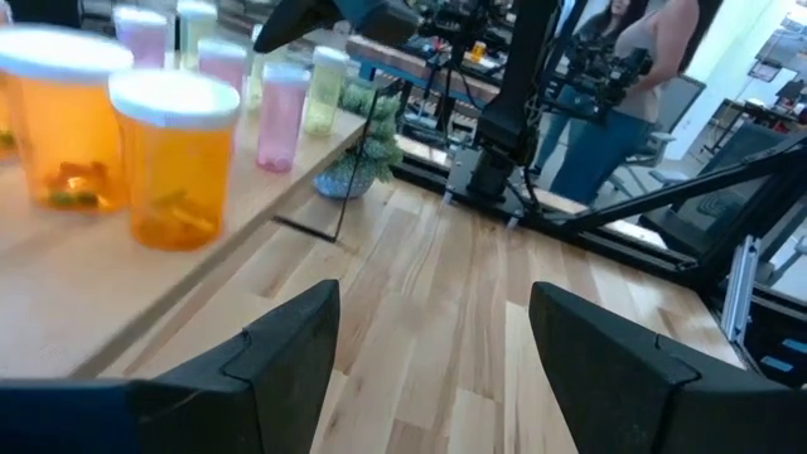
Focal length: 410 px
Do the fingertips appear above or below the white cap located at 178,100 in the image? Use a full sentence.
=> In the image, the fingertips are below the white cap located at 178,100.
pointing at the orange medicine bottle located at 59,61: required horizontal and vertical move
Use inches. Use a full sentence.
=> Aligning the claw with the orange medicine bottle located at 59,61 in the gripper's own frame takes 5.4 inches to the left and 2.5 inches up.
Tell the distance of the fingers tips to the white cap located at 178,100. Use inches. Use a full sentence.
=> The white cap located at 178,100 lies roughly 4.8 inches from the fingertips.
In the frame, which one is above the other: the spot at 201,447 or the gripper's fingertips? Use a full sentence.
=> The gripper's fingertips appear above the spot at 201,447 in the frame.
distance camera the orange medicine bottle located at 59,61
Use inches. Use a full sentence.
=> The orange medicine bottle located at 59,61 sits 5.8 inches from the camera.
